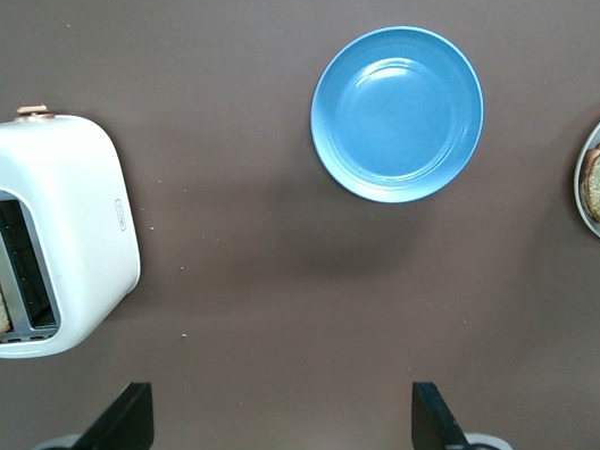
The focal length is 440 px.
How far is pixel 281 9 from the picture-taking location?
0.49 meters

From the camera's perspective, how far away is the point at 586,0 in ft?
1.59

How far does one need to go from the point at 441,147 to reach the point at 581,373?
41.1cm

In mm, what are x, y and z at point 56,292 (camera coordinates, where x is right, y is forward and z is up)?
(-228, 416, -63)

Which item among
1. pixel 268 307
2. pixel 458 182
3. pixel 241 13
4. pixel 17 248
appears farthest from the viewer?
pixel 268 307

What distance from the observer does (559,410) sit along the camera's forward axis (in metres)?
0.65

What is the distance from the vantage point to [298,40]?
1.642 feet

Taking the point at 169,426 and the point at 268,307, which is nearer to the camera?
the point at 268,307

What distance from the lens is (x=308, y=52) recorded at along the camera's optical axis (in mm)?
504

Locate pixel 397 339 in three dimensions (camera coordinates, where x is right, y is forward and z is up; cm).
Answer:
(13.7, 61.7, -16.1)

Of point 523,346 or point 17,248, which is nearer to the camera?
point 17,248

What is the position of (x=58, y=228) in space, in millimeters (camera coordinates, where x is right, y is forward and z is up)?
(-219, 404, -4)

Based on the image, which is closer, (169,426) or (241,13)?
(241,13)

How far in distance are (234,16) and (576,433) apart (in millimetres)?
770

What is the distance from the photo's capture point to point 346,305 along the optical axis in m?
0.60

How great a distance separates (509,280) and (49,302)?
0.56m

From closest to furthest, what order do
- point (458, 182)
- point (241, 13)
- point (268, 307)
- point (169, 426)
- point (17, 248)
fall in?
point (17, 248), point (241, 13), point (458, 182), point (268, 307), point (169, 426)

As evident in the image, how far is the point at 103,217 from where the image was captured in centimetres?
47.7

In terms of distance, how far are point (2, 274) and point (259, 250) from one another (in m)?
0.28

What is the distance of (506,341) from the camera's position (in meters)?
0.62

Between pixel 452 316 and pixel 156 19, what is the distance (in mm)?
529

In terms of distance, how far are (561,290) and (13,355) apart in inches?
26.08

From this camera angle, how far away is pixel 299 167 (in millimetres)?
544
